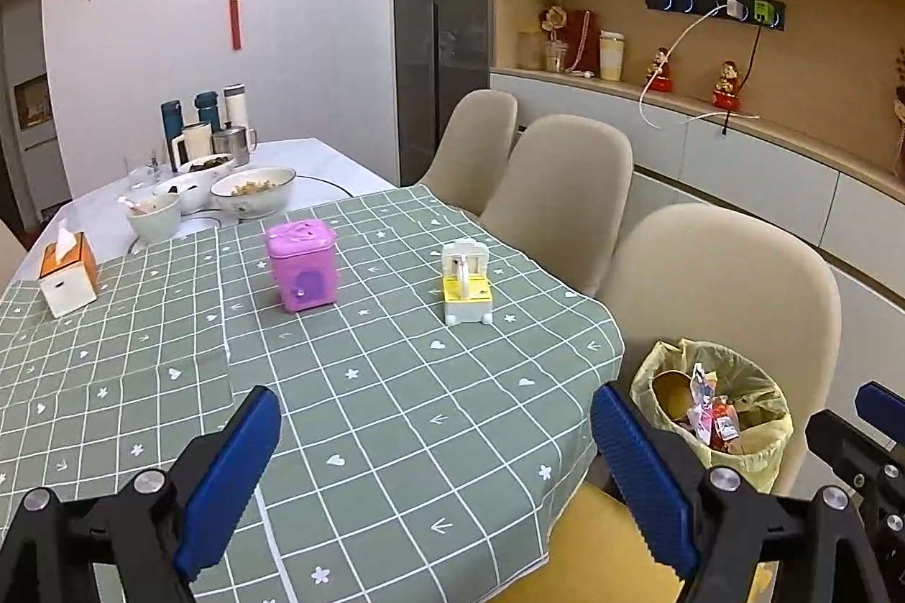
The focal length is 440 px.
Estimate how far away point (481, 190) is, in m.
1.463
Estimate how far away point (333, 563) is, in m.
0.263
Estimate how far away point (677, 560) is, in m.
0.061
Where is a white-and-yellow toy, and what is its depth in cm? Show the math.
Pixel: (464, 257)
Opposite edges: (463, 239), (469, 321)
Span in pixels = √((469 − 463)² + (321 − 239)²) = 82 px
Actual span ≈ 9.8 cm
Depth = focal length × actual span ÷ span in pixels = 440 × 9.8 ÷ 82 = 52.6 cm
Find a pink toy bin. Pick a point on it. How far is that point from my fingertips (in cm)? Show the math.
Where the fingertips would meet: pixel (432, 391), depth ≈ 13.1 cm
Pink toy bin: pixel (303, 264), depth ≈ 49.7 cm
Ahead = object depth − fingertip depth = 49.7 − 13.1 = 36.6 cm
Right of the fingertips ≈ -15.0 cm
Down from the fingertips ≈ -4.9 cm
Total distance = √(ahead² + right² + down²) = √(36.6² + (-15.0)² + (-4.9)²) = 39.9 cm
